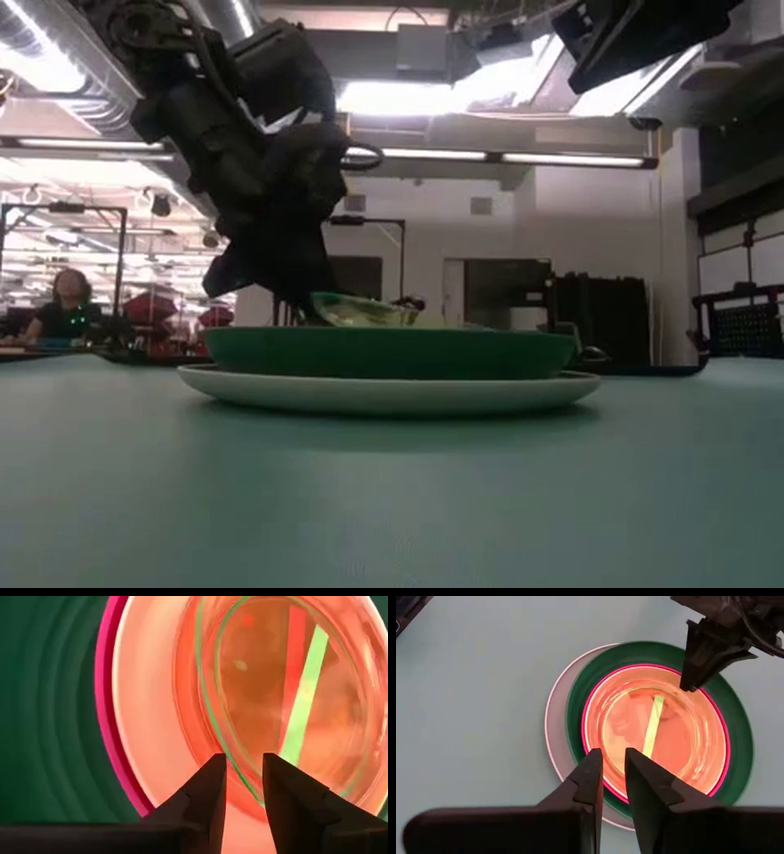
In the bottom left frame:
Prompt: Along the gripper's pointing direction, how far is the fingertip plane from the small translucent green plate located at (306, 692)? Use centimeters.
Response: 7.2cm

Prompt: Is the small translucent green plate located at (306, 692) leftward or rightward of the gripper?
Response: Right

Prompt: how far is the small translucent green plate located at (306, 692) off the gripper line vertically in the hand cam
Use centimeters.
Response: 0.8cm up

